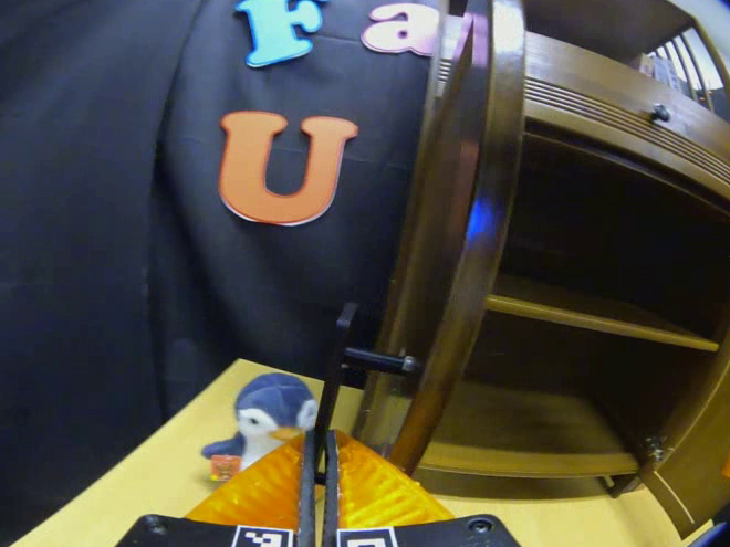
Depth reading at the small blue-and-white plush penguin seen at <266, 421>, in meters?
0.339 m
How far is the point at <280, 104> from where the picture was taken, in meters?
0.712 m
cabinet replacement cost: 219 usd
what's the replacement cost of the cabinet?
219 usd
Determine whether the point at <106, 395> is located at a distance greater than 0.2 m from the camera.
Yes
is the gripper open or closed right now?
closed, or nearly so
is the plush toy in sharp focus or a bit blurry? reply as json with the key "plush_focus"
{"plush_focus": "a bit blurry"}
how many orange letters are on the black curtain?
one
